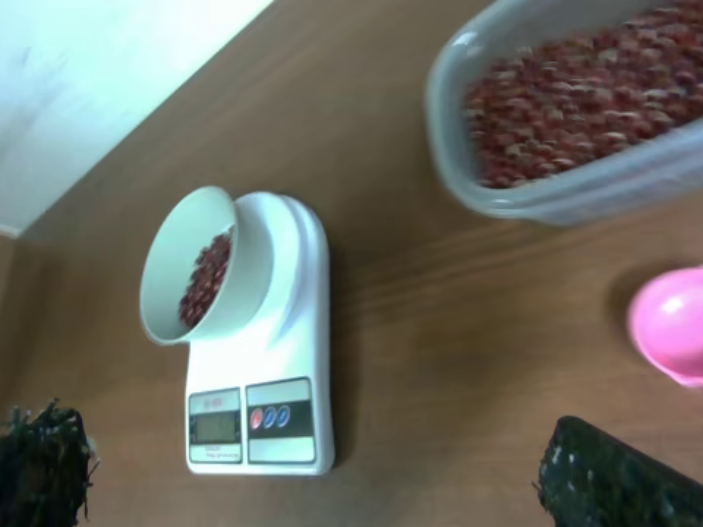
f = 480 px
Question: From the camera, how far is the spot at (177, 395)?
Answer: 44.8 cm

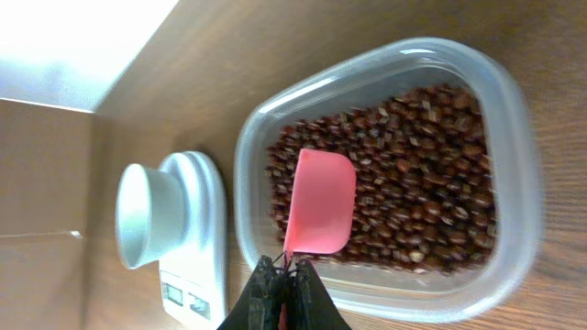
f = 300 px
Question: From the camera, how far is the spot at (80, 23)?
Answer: 58.0 cm

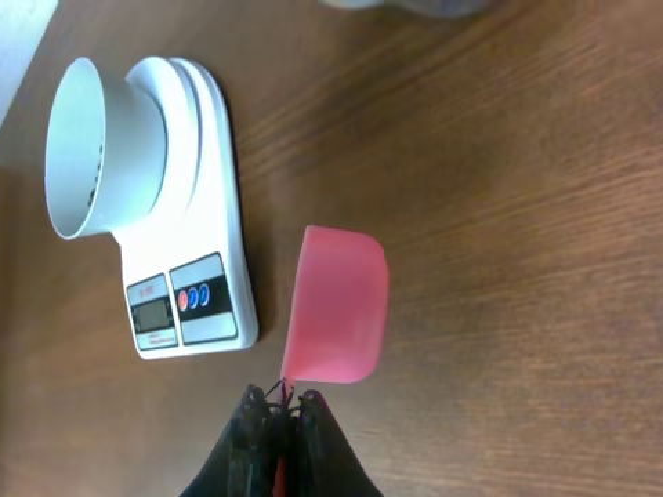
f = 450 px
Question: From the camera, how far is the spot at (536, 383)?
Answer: 17.5 cm

